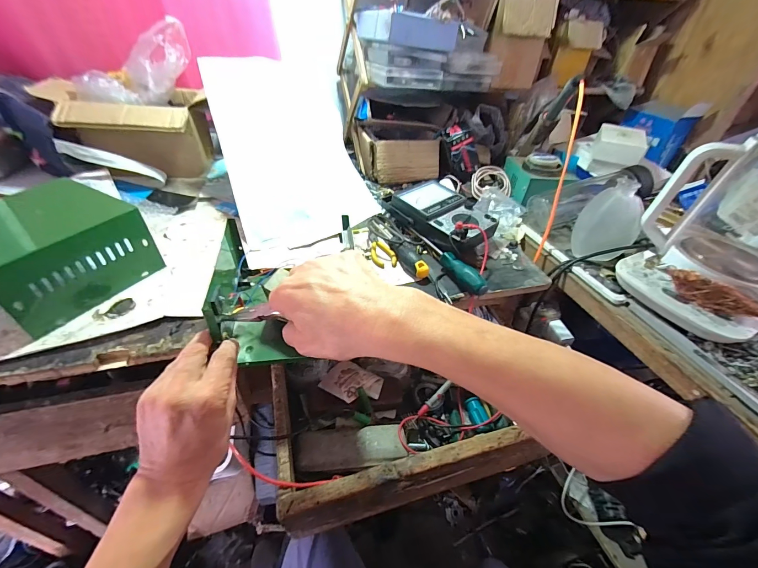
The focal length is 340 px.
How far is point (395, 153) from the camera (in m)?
0.71
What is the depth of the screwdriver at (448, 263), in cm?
53.4
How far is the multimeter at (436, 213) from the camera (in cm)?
60.4
